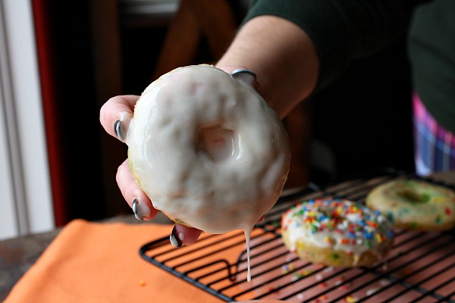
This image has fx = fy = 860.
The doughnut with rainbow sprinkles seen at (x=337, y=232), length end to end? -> 3.1 inches
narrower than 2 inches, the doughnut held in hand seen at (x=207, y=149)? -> no
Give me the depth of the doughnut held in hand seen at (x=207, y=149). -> 16.8 inches
